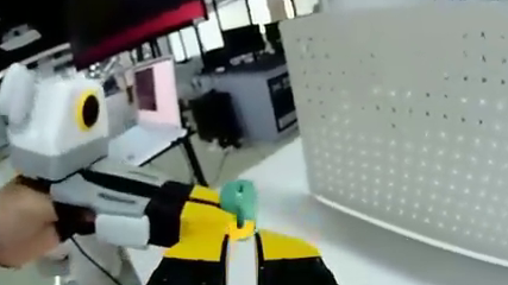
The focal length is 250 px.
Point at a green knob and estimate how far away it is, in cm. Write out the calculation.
Pixel: (237, 200)
Edges: (220, 203), (257, 203)
Size in the image = 257 - 220 = 37 px
Real size ≈ 2.4 cm
Depth = focal length · real size / size in the image = 250 · 2.4 / 37 = 16.2 cm
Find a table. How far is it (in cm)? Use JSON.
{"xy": [381, 259], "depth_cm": 31.5}
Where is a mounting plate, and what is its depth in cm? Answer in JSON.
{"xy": [450, 130], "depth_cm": 23.7}
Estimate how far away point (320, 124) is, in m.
0.426
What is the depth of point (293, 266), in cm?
7.8
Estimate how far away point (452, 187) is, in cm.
25.0
